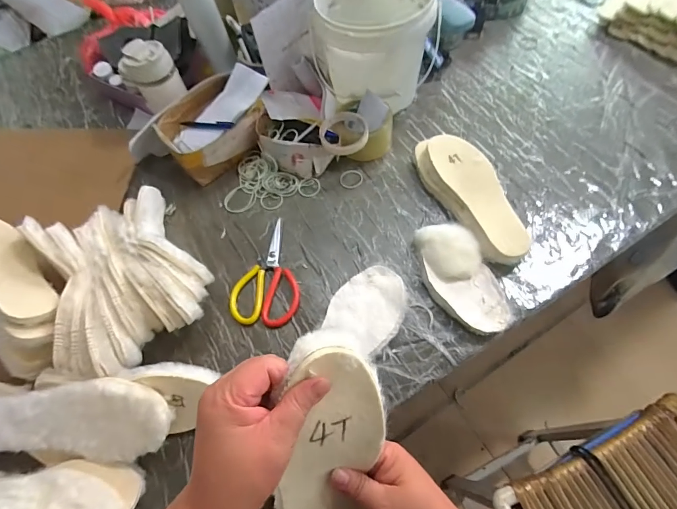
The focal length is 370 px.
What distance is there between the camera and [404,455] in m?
0.324

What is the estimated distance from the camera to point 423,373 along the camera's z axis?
51.9 centimetres

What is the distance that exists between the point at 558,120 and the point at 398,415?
0.897 m

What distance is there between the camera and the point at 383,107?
669 mm

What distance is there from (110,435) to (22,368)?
189 mm

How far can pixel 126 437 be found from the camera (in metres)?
0.456

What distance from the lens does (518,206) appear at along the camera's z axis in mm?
639

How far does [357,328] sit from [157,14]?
861 millimetres

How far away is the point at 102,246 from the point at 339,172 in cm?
41.6

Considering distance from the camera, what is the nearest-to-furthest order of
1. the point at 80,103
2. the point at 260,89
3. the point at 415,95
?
the point at 260,89 → the point at 415,95 → the point at 80,103

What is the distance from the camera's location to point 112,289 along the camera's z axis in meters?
0.524

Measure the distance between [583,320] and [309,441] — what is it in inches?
64.73

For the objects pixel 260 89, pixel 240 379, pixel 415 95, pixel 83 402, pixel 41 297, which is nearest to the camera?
pixel 240 379

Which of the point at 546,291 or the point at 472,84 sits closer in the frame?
the point at 546,291

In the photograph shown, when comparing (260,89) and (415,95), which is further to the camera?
(415,95)

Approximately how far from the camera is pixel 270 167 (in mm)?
709

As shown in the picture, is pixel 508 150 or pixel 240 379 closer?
pixel 240 379

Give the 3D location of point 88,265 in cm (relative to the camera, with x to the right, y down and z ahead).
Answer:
(-38.1, 1.7, 57.1)

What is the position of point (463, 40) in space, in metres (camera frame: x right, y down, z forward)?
(0.278, -0.475, 0.834)

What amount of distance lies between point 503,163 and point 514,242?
7.33 inches

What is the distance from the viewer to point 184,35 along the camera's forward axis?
0.773 metres

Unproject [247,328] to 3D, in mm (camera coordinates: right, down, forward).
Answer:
(-139, 114, 577)

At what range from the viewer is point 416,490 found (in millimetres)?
305
